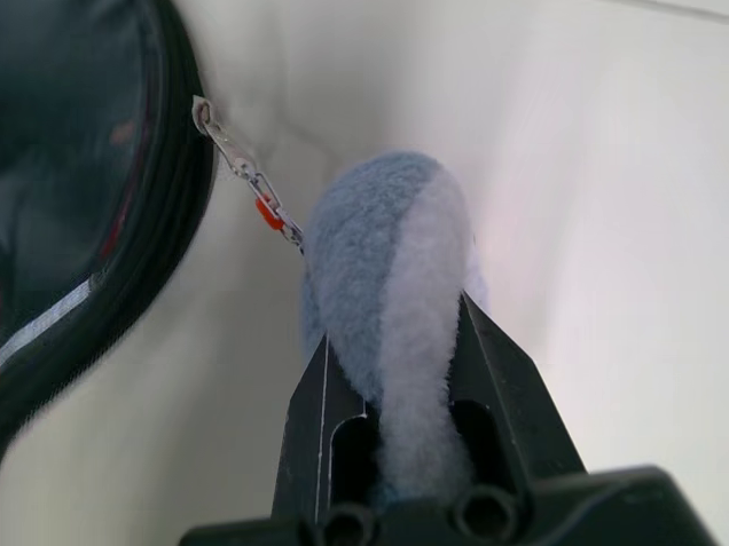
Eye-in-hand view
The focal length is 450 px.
Is the fluffy blue pompom at pixel (x=379, y=250) further away from the camera than the spot at pixel (x=490, y=192)? True or false?
False
Distance, the spot at pixel (x=354, y=61) to the fluffy blue pompom at pixel (x=379, y=250)? A rough figure will do.
12cm
The spot at pixel (x=437, y=450) and the spot at pixel (x=551, y=322): which one is nearer to the camera?
The spot at pixel (x=437, y=450)
What's the camera's distance to the spot at pixel (x=188, y=221)? A rough figure will do.
15cm
Which sits in front relative to the camera, the spot at pixel (x=420, y=189) or the spot at pixel (x=354, y=61)?
The spot at pixel (x=420, y=189)
